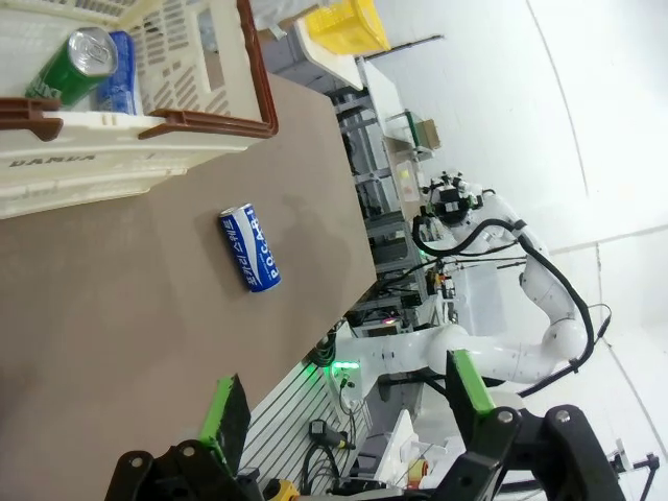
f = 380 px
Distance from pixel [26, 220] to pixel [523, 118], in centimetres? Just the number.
436
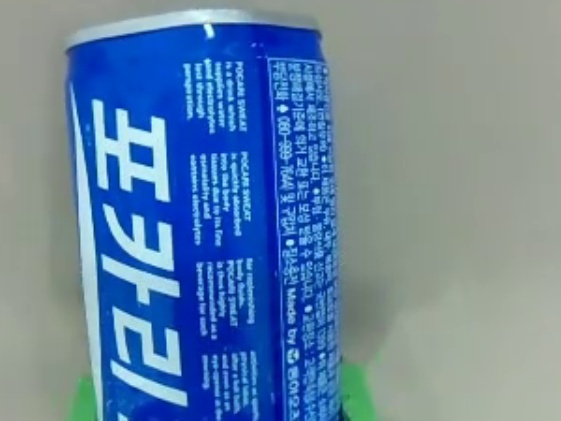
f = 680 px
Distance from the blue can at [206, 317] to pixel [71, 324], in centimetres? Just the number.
7
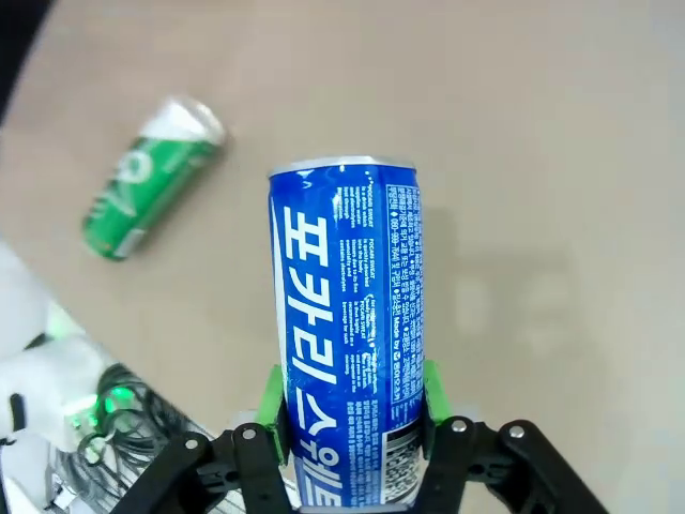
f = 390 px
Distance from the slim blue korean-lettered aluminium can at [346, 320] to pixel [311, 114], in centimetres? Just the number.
20
